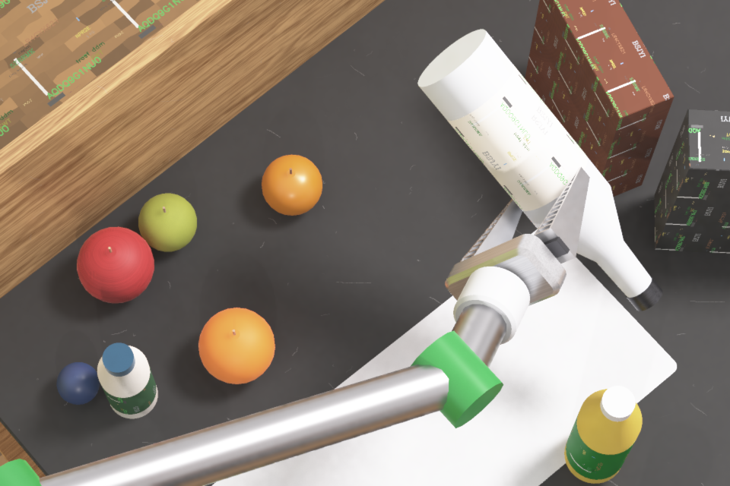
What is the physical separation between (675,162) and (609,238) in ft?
0.616

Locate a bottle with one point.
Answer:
(603,434)

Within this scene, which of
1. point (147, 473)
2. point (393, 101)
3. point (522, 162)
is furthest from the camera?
point (393, 101)

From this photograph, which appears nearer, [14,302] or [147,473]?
[147,473]

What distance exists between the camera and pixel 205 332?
1694 millimetres

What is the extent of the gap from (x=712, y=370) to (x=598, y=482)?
0.171 metres

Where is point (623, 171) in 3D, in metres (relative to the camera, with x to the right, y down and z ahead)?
(0.267, -0.074, 1.760)

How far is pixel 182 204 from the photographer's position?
175.8 centimetres

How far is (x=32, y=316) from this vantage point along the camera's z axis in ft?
5.784

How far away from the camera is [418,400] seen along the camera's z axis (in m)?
1.319

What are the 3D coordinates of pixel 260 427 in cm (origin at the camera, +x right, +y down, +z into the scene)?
(-7.8, 13.7, 126.3)

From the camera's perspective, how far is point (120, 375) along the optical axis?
162.4 cm

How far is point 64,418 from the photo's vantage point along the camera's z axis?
67.74 inches

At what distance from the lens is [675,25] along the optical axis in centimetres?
189.8

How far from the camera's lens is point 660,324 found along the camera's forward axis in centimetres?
176.1

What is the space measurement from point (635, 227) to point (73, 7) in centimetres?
139.9

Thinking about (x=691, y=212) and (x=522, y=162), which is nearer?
(x=522, y=162)

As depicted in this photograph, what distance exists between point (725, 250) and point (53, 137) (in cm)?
70.5
